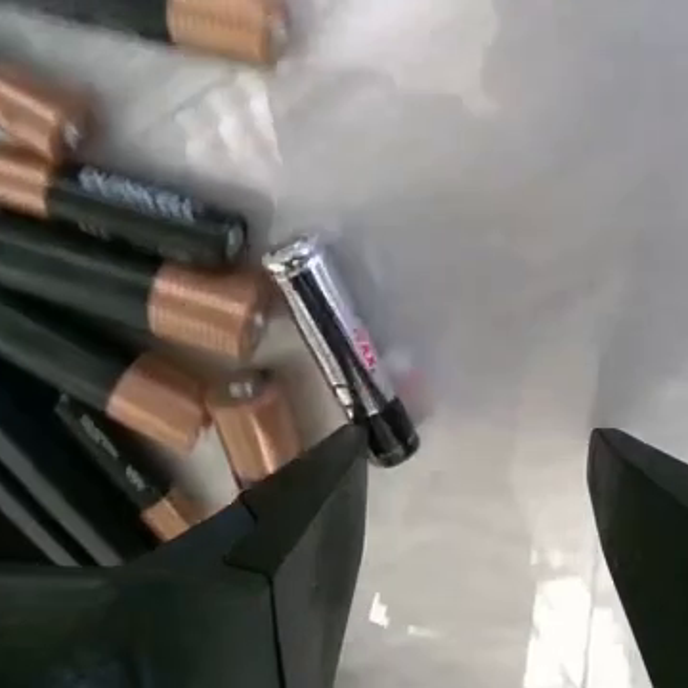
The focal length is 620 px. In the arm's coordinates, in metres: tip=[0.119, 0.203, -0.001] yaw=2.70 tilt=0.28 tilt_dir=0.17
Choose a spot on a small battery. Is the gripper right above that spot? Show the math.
Small battery: at (299, 266)
Spot straight below the gripper: (468, 431)
Gap right in the image ≈ -0.027 m
Gap up in the image ≈ 0.035 m
Image right, in the arm's axes = (cos(yaw), sin(yaw)) = (cos(2.70), sin(2.70)) = (-0.904, 0.427)
Image up, in the arm's axes = (-sin(yaw), cos(yaw)) = (-0.427, -0.904)
Move = gap right × image right + gap up × image up = -0.027 × (-0.904, 0.427) + 0.035 × (-0.427, -0.904) = (0.009, -0.043) m
Target = tip + move = (0.119, 0.203) + (0.009, -0.043) = (0.128, 0.160) m
Length of the move = √(0.009² + (-0.043)²) = 0.044 m
Lined up (within 0.02 m)? 0.044 ≥ 0.02, so no
